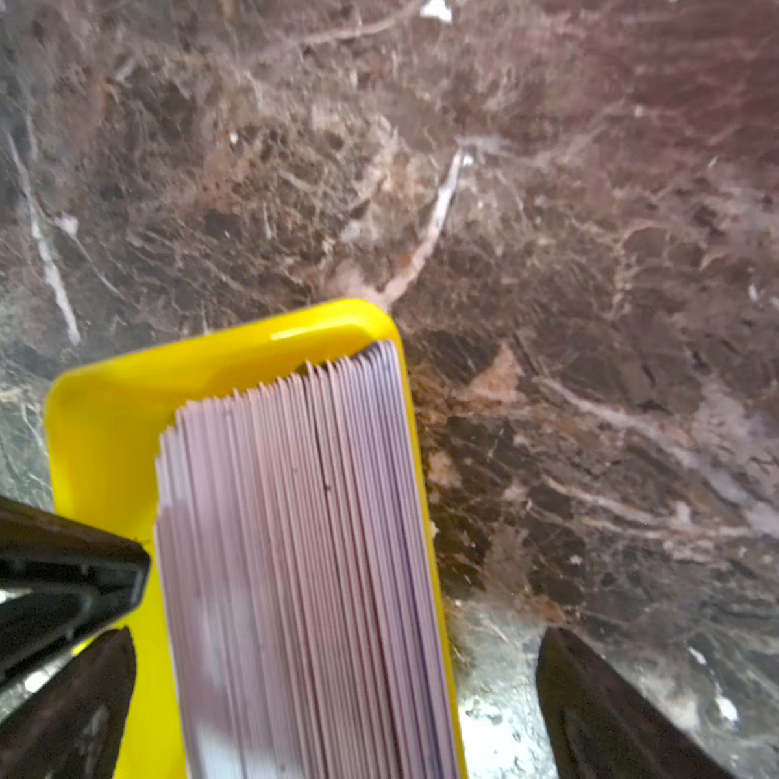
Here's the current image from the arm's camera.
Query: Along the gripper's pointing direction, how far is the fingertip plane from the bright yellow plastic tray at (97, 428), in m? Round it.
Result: Around 0.04 meters.
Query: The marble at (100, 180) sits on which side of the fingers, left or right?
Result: Left.
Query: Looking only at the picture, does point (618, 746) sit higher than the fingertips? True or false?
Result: False.
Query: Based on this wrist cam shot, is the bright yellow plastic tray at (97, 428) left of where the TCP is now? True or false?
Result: True.
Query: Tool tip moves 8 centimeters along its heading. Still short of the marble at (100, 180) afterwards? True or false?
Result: True.
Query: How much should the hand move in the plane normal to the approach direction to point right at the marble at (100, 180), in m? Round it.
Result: 0.08 meters to the left; 0.08 meters up.
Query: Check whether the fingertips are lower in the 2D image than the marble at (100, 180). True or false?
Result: True.
